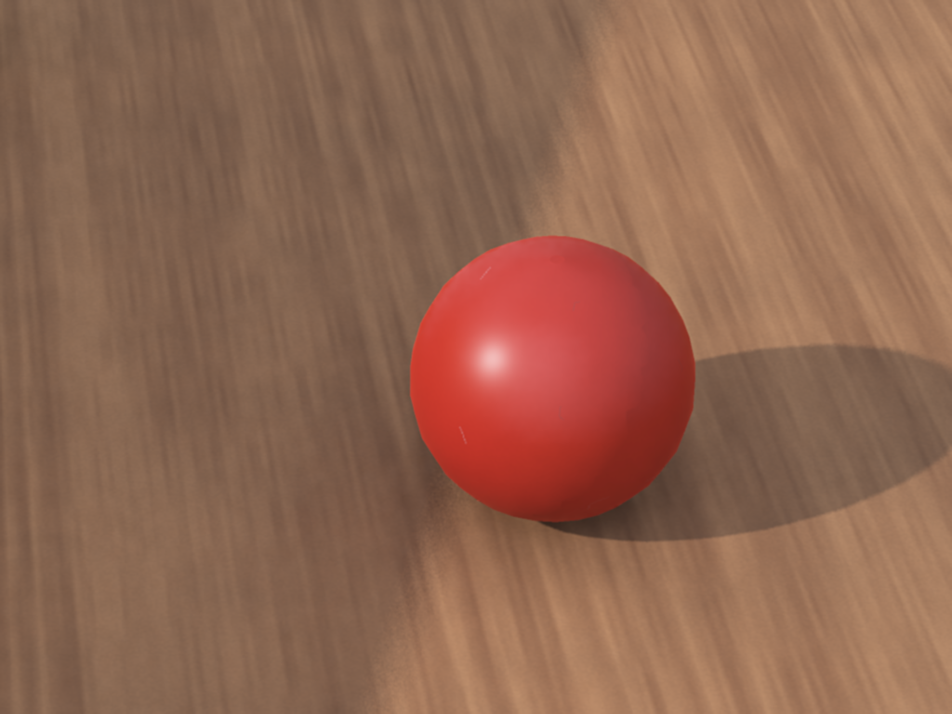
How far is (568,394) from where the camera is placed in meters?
0.590

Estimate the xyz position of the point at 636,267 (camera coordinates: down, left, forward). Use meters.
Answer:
(-0.018, -0.032, 0.611)

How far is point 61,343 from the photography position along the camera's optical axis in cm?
67.5

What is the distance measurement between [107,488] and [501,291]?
0.096 metres

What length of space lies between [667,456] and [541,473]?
0.092 ft

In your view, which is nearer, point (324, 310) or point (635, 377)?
point (635, 377)

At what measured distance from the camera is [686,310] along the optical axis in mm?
689

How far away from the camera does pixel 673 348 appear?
0.603 meters

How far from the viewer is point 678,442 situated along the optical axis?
24.11 inches

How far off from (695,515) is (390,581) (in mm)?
65

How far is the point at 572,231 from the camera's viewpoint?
71.4 centimetres

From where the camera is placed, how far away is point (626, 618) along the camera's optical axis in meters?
0.602

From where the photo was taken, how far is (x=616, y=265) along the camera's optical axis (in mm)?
605

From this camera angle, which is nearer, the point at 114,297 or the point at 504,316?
the point at 504,316

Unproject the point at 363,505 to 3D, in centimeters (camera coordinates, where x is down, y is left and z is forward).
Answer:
(3.0, 2.3, 63.0)

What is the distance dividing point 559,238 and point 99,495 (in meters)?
0.108
